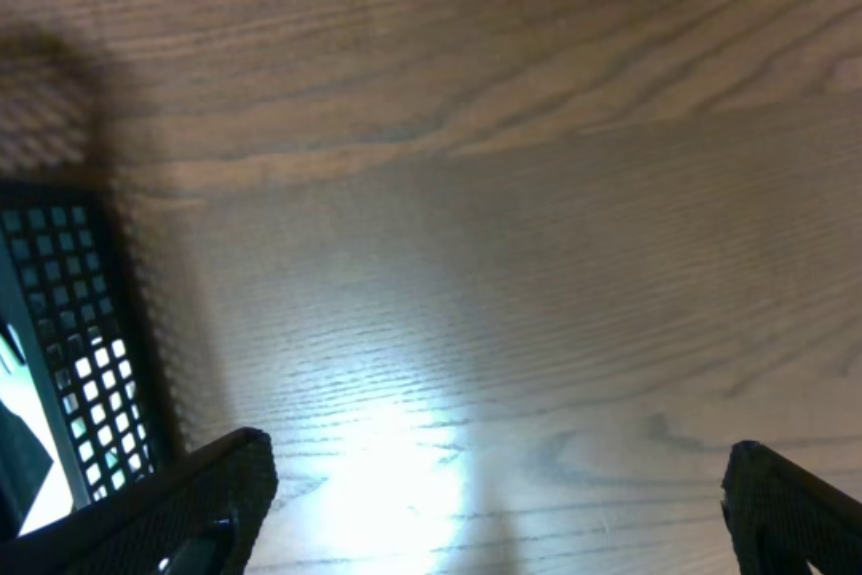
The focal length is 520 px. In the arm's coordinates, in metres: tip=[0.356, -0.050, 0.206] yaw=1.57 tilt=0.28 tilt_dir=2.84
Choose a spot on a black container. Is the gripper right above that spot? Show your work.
Black container: pixel (61, 296)
Going straight down, the gripper lands at: (466, 285)
Gap right in the picture ≈ -0.193 m
Gap up in the picture ≈ 0.005 m (as if seen from straight overhead; perspective puts the point's pixel below the landing spot)
Picture right, in the arm's axes = (cos(yaw), sin(yaw)) = (cos(1.57), sin(1.57)) = (0.001, 1.000)
Picture up, in the arm's axes = (-sin(yaw), cos(yaw)) = (-1.000, 0.001)
Move = gap right · picture right + gap up · picture up = -0.193 · (0.001, 1.000) + 0.005 · (-1.000, 0.001) = (-0.005, -0.193) m
Goal = tip + move = (0.356, -0.050) + (-0.005, -0.193) = (0.351, -0.243) m
Length of the move = √((-0.005)² + (-0.193)²) = 0.193 m
Lined up (within 0.02 m)? 0.193 ≥ 0.02, so no
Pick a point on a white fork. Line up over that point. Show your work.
White fork: pixel (18, 404)
Going straight down, the gripper lands at: (466, 285)
Gap right in the picture ≈ -0.253 m
Gap up in the picture ≈ -0.063 m
Picture right, in the arm's axes = (cos(yaw), sin(yaw)) = (cos(1.57), sin(1.57)) = (0.001, 1.000)
Picture up, in the arm's axes = (-sin(yaw), cos(yaw)) = (-1.000, 0.001)
Move = gap right · picture right + gap up · picture up = -0.253 · (0.001, 1.000) + (-0.063) · (-1.000, 0.001) = (0.063, -0.253) m
Goal = tip + move = (0.356, -0.050) + (0.063, -0.253) = (0.419, -0.303) m
Length of the move = √(0.063² + (-0.253)²) = 0.261 m
Already lined up (within 0.02 m)? 0.261 ≥ 0.02, so no
